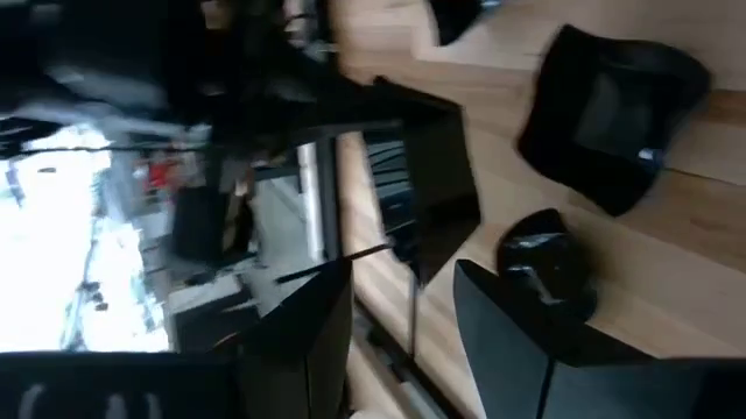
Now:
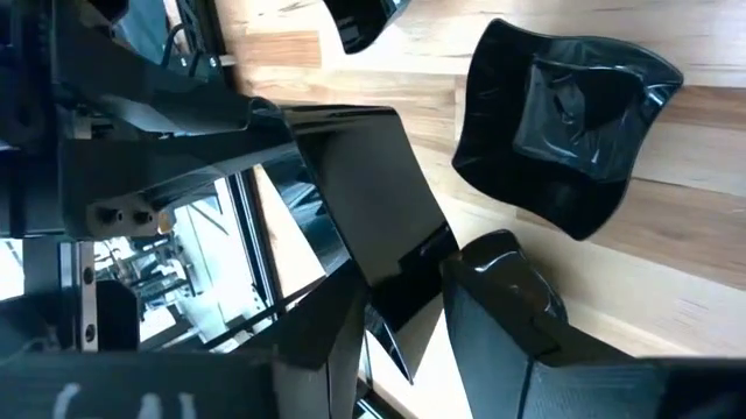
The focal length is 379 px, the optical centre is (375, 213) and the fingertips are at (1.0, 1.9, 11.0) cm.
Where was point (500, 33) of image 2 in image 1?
[569, 36]
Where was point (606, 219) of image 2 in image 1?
[640, 199]
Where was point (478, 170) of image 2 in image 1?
[538, 154]
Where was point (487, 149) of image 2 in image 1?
[548, 136]
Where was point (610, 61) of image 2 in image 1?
[658, 63]
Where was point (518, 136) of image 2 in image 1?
[577, 126]
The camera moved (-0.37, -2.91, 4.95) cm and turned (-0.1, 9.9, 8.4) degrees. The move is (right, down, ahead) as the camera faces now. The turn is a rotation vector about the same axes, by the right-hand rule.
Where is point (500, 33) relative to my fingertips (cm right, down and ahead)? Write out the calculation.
Match in image 1: (569, 36)
Lens distortion: small
Corrected for the turn = (569, 36) rotated by (0.1, -9.9, -8.4) degrees = (467, 26)
Shift in x = 467 − 500 = -33 px
Pixels from centre = 467 − 375 = 92 px
Depth = (focal length × move right − pixels from centre × move ahead) ÷ shift = (379 × (-0.37) − 92 × 4.95) ÷ (-33) = (-140.23 − 455.4) ÷ (-33) = -595.63 ÷ (-33) = 18.0 cm
Right of the camera ≈ 6.0 cm
Down from the camera ≈ -8.7 cm
Offset = (right, down, depth) − fingertips = (6.0, -8.7, 18.0) − (1.0, 1.9, 11.0) = (5.0, -10.6, 7.0) cm
Between the fingers? no
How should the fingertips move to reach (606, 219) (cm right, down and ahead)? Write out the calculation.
Match in image 1: (640, 199)
Lens distortion: small
Corrected for the turn = (640, 199) rotated by (0.1, -9.9, -8.4) degrees = (548, 169)
Shift in x = 548 − 606 = -58 px
Pixels from centre = 548 − 375 = 173 px
Depth = (focal length × move right − pixels from centre × move ahead) ÷ shift = (379 × (-0.37) − 173 × 4.95) ÷ (-58) = (-140.23 − 856.35) ÷ (-58) = -996.58 ÷ (-58) = 17.2 cm
Right of the camera = (x − centre x) × depth ÷ focal length = (606 − 375) × 17.2 ÷ 379 = 10.5 cm
Down from the camera = (y − centre y) × depth ÷ focal length = (219 − 213) × 17.2 ÷ 379 = 0.3 cm
Offset = (right, down, depth) − fingertips = (10.5, 0.3, 17.2) − (1.0, 1.9, 11.0) = (9.5, -1.6, 6.2) cm
Between the fingers? no
